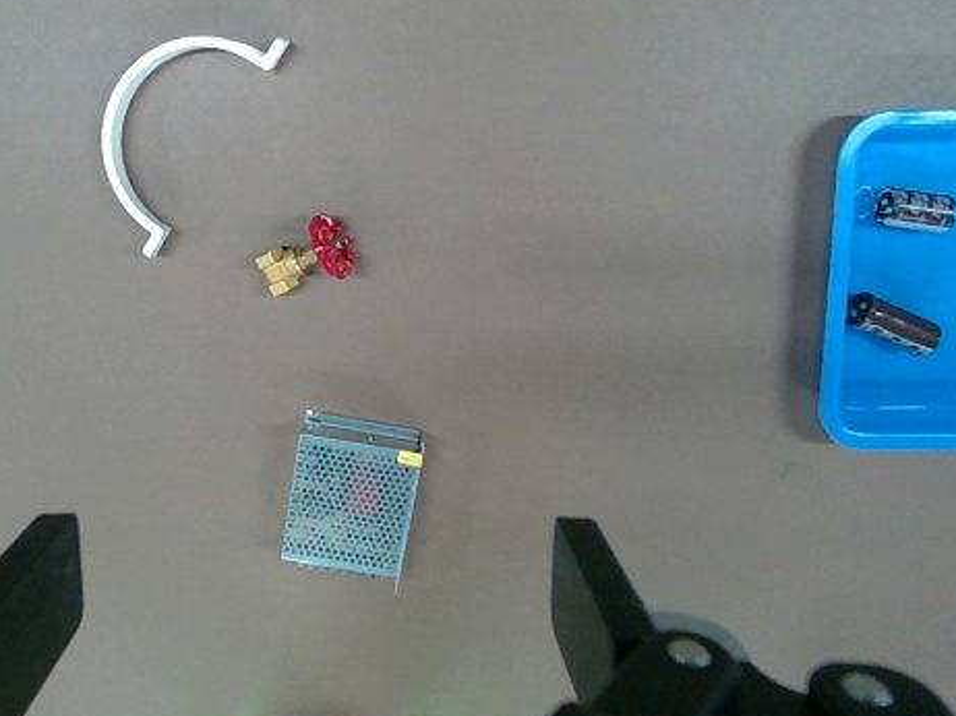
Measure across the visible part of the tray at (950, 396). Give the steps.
Real span ≈ 26.1 cm
Edges: (920, 112), (920, 448)
Span in pixels = 448 - 112 = 336 px
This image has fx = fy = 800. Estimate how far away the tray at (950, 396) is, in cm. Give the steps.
Distance = focal length · real span / span in pixels = 800 · 26.1 / 336 = 62.1 cm
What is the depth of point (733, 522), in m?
0.67
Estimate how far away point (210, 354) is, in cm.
66.5
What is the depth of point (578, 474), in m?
0.67
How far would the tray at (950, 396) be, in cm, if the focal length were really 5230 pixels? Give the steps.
Distance = focal length · real span / span in pixels = 5230 · 26.1 / 336 = 406.3 cm
